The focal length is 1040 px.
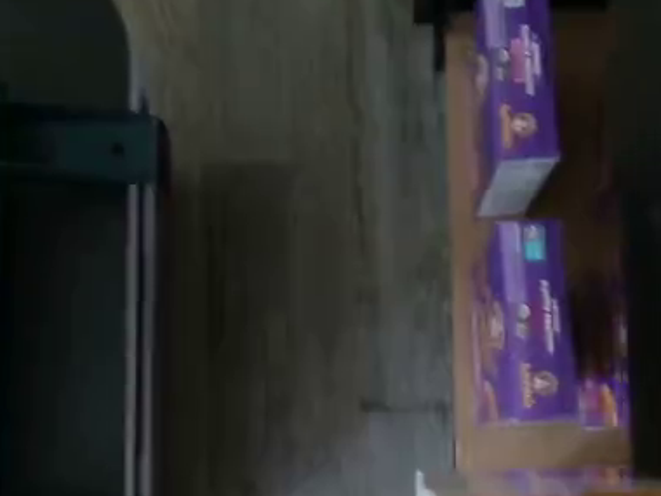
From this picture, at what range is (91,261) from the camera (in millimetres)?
675

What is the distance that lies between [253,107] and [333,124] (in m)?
0.08

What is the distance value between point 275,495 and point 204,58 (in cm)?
43.0

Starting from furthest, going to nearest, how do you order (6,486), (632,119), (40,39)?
(40,39), (6,486), (632,119)

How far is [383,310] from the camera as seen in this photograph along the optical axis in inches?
39.27

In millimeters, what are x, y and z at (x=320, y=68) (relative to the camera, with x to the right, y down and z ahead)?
(-9, -176, 1049)

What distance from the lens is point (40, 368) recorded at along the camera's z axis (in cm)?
66.0

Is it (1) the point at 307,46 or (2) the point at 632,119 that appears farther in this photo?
(1) the point at 307,46

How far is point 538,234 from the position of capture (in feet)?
2.38

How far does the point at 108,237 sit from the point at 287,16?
0.45m

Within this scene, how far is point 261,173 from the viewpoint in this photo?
40.50 inches

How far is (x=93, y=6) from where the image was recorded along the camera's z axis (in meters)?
0.70

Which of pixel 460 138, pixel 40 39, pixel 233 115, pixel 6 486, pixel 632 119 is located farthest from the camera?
pixel 233 115

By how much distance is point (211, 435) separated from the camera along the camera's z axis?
3.208 feet

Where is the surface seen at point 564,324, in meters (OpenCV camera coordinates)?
(0.161, 0.052, 0.712)

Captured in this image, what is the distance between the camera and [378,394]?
3.220 ft

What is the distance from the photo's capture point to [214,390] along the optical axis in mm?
987

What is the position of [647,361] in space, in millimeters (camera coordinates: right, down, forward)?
(95, 34, 310)

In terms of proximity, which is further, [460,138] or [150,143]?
[460,138]

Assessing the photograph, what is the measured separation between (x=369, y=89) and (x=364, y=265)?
175mm

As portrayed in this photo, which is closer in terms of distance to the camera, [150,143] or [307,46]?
[150,143]

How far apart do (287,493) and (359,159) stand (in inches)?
12.91

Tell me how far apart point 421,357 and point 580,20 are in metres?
0.34
